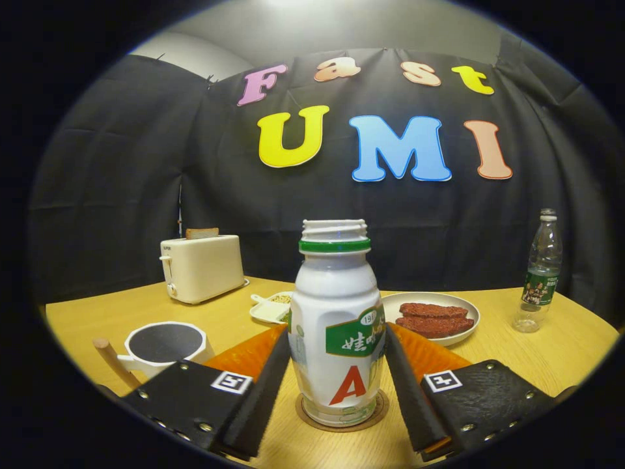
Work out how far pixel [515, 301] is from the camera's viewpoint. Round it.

Its depth is about 28 cm.

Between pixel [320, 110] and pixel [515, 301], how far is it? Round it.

Estimated: 101 cm.

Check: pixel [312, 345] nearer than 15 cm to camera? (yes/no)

Yes.

